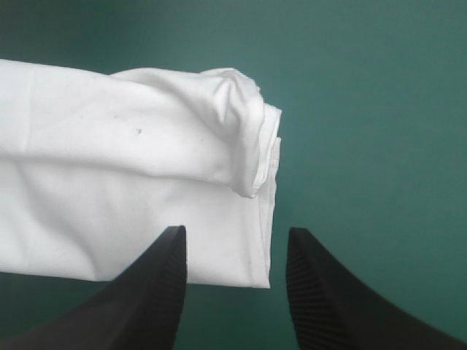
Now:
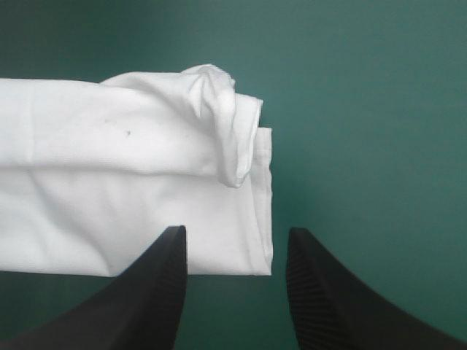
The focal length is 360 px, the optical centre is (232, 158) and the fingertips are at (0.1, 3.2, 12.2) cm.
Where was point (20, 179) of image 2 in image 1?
[5, 169]
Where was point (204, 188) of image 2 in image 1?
[211, 195]
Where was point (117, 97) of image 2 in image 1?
[130, 92]
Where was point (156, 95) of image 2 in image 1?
[174, 95]
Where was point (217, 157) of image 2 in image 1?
[234, 164]
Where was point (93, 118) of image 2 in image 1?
[101, 112]
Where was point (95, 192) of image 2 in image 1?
[93, 190]
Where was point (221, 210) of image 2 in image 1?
[225, 219]
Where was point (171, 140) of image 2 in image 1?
[185, 143]
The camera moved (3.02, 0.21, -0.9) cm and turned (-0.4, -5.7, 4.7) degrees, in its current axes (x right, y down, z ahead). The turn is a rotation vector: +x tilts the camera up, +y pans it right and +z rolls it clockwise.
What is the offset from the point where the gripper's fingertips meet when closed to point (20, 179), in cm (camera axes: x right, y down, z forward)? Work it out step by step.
In image 1: (5, 169)
Lens distortion: small
Corrected for the turn = (5, 169) rotated by (0.4, 5.7, -4.7) degrees = (54, 182)
Parallax in x = 54 - 20 = 34 px
Pixels from centre = 54 - 232 = -178 px
Depth = (focal length · move right - pixels from centre · move ahead) / parallax = (360 · 3.02 - (-178) · (-0.9)) / 34 = (1087.2 - 160.2) / 34 = 927 / 34 = 27.3 cm
Right of the camera = (x - centre x) · depth / focal length = (20 - 232) · 27.3 / 360 = -16.1 cm
Down from the camera = (y - centre y) · depth / focal length = (179 - 158) · 27.3 / 360 = 1.6 cm
From the fingertips = (right, down, depth) - fingertips = (-16.1, 1.6, 27.3) - (0.1, 3.2, 12.2) = (-16.2, -1.6, 15.1) cm
Between the fingers? no
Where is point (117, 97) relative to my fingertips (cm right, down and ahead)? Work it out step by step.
In image 1: (130, 92)
Lens distortion: small
Corrected for the turn = (130, 92) rotated by (0.4, 5.7, -4.7) degrees = (163, 98)
Parallax in x = 163 - 117 = 46 px
Pixels from centre = 163 - 232 = -69 px
Depth = (focal length · move right - pixels from centre · move ahead) / parallax = (360 · 3.02 - (-69) · (-0.9)) / 46 = (1087.2 - 62.1) / 46 = 1025.1 / 46 = 22.3 cm
Right of the camera = (x - centre x) · depth / focal length = (117 - 232) · 22.3 / 360 = -7.1 cm
Down from the camera = (y - centre y) · depth / focal length = (97 - 158) · 22.3 / 360 = -3.8 cm
From the fingertips = (right, down, depth) - fingertips = (-7.1, -3.8, 22.3) - (0.1, 3.2, 12.2) = (-7.2, -7.0, 10.1) cm
Between the fingers? no
